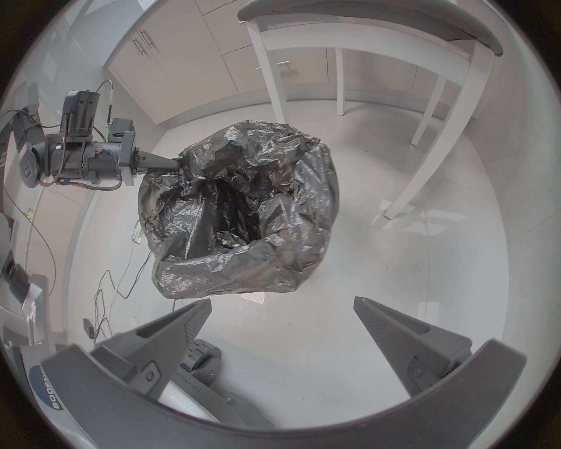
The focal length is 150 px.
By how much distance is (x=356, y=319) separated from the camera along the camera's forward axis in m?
0.307

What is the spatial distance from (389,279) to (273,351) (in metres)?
0.345

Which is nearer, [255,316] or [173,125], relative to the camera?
[255,316]

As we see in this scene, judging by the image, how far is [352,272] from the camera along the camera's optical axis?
0.346 meters

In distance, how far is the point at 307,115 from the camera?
58.8 centimetres

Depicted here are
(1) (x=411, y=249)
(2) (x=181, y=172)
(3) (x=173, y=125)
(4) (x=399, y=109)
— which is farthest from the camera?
(3) (x=173, y=125)

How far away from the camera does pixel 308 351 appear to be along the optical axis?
303 mm

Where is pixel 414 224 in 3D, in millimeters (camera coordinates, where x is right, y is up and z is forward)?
(379, 2, 340)

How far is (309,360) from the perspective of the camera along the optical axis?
0.962 ft

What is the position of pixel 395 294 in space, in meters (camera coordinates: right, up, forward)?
(0.287, -0.173, 0.300)

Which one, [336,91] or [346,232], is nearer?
[346,232]

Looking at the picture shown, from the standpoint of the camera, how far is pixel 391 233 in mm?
350

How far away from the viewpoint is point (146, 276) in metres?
0.477

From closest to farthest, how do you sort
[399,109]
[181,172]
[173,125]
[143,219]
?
[143,219] < [181,172] < [399,109] < [173,125]

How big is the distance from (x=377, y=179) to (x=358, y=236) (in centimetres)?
20.1

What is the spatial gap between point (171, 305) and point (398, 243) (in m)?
0.727

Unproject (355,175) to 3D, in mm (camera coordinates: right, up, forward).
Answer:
(236, 155, 430)

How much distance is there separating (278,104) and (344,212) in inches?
12.61

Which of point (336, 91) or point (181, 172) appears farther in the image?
point (336, 91)

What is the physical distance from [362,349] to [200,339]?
17.31 inches

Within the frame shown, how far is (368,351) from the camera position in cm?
27.0

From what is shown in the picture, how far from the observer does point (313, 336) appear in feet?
1.031

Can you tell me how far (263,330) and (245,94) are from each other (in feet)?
3.420
